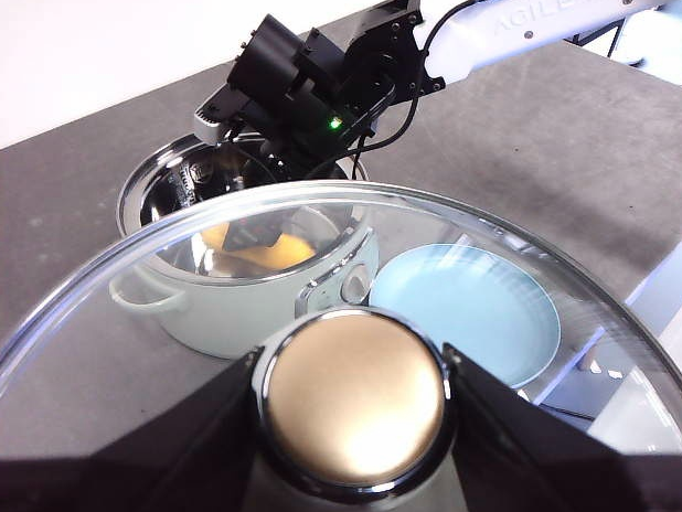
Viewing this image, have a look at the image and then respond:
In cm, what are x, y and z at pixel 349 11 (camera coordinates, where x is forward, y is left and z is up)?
(109.5, -1.8, 53.0)

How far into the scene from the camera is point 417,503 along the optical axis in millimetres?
130

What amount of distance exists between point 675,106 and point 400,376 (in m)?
0.94

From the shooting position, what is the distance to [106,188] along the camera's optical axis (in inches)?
27.62

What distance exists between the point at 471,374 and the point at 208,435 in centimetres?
5.6

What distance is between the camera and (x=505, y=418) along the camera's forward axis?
9.0 centimetres

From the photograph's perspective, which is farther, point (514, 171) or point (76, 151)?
point (76, 151)

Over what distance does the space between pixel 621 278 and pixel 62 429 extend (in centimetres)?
59.6

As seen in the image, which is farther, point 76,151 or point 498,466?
point 76,151

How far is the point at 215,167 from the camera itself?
54.1 centimetres

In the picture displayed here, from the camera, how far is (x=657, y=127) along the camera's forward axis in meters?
0.78

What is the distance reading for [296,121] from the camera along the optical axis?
425mm

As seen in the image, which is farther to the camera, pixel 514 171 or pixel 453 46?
pixel 514 171

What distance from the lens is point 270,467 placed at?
10.0cm

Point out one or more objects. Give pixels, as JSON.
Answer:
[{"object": "glass lid", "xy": [158, 260]}, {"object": "corn", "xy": [268, 254]}, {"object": "steamer", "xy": [246, 315]}]

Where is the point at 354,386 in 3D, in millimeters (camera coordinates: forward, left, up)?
(101, -3, -27)

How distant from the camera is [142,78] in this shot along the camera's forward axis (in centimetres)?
87.4

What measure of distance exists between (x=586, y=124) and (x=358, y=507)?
834 mm
